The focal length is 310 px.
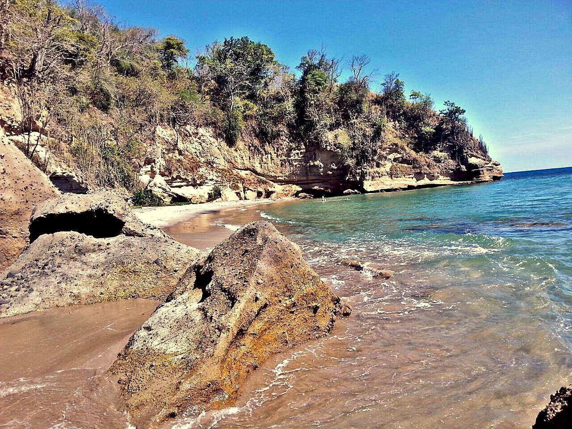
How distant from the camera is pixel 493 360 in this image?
345 centimetres

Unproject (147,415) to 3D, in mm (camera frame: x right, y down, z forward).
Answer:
(-1141, 1657, 2592)

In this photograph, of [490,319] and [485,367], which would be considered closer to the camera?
[485,367]

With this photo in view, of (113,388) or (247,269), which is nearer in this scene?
(113,388)

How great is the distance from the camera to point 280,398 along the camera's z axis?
291cm

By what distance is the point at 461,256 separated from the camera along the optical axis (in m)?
7.62

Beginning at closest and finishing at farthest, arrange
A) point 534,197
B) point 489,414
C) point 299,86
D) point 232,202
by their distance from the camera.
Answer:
point 489,414 → point 534,197 → point 232,202 → point 299,86

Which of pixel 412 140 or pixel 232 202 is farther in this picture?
pixel 412 140

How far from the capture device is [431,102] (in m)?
44.5

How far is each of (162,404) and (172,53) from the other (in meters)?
38.5

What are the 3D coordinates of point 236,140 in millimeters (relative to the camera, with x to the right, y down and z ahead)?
(-5531, -8209, 34875)

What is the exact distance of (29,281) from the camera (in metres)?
5.07

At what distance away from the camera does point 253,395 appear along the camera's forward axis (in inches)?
116

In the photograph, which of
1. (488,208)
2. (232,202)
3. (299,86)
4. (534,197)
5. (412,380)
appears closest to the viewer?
(412,380)

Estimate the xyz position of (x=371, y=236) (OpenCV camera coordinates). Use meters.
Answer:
(3.07, 0.78, 11.28)

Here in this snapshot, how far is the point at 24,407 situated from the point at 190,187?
27674mm

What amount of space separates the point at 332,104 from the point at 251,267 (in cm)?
4071

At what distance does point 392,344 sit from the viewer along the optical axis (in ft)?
12.6

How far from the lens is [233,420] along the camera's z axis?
2.63 metres

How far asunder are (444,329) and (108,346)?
13.9 ft

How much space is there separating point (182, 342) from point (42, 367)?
162 cm

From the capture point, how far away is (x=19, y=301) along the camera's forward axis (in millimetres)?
4727

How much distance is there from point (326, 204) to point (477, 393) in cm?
2447
